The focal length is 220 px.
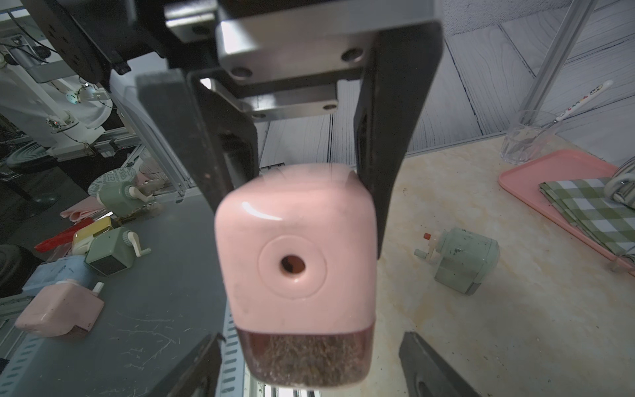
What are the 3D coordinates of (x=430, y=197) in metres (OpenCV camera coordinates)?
(0.243, -0.027, 0.463)

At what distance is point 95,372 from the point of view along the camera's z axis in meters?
0.308

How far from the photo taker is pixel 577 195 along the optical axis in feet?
1.311

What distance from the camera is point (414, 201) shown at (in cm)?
45.7

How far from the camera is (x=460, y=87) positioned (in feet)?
2.116

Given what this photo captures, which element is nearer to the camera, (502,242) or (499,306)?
(499,306)

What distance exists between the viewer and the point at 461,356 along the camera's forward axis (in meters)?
0.295

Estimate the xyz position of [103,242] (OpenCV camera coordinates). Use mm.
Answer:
(-373, 52, 393)

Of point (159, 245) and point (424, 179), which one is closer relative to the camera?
point (159, 245)

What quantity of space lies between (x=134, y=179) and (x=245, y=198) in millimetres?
570

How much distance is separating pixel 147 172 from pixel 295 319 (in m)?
0.591

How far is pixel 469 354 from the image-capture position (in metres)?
0.295

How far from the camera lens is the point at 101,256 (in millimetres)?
371

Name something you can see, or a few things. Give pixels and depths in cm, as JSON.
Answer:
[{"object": "green sharpener", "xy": [460, 264], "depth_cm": 31.0}, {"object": "pink pencil sharpener", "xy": [295, 268], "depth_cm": 7.2}]

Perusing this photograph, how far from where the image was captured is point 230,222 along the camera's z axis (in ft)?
0.224

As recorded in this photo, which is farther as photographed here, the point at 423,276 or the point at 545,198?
the point at 545,198

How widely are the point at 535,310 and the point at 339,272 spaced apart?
1.383ft

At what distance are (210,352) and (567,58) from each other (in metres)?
0.767
